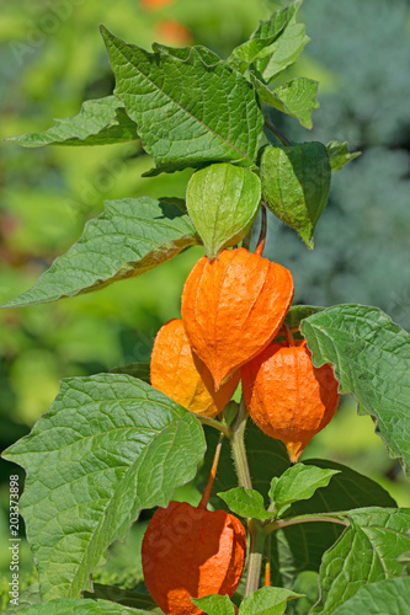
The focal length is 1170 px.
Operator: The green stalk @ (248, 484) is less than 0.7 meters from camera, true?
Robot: yes
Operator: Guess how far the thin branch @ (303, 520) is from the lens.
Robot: 0.452 meters
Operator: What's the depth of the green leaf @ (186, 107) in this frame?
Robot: 0.442 meters
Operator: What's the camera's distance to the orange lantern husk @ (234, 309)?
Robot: 0.438 meters
